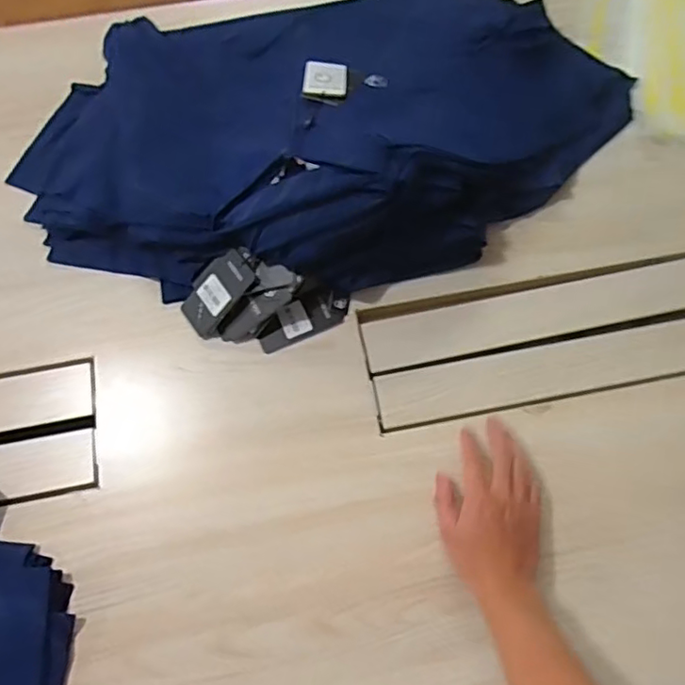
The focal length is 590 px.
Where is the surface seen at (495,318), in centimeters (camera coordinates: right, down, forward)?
(17.5, -2.7, 67.0)

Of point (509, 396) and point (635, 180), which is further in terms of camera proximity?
point (635, 180)

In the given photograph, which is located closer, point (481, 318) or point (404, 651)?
point (404, 651)

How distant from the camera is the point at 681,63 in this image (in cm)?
78.3

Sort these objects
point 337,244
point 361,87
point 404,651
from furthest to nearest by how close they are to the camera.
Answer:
point 361,87, point 337,244, point 404,651

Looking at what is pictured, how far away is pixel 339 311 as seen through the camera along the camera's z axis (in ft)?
2.24

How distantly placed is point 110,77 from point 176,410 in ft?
1.42

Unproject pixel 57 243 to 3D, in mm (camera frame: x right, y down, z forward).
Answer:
(-336, -117, 714)

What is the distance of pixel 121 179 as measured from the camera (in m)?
0.70

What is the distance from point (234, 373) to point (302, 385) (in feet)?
0.26

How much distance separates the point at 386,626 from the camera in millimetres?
564

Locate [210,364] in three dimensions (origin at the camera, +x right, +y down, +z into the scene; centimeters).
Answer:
(-14.7, 2.5, 66.5)

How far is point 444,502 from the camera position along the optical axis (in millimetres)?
584

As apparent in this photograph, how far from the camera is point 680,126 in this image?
74.4cm

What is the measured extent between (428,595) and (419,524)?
67mm

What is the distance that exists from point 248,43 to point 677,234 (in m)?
0.58

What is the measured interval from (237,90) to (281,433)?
42.3 centimetres

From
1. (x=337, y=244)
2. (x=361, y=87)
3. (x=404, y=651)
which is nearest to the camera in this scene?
(x=404, y=651)

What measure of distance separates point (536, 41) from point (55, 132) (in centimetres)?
62.5

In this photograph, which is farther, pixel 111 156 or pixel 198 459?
pixel 111 156

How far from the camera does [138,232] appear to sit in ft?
2.25

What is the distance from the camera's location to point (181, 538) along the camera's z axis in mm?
601

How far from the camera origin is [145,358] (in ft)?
2.20
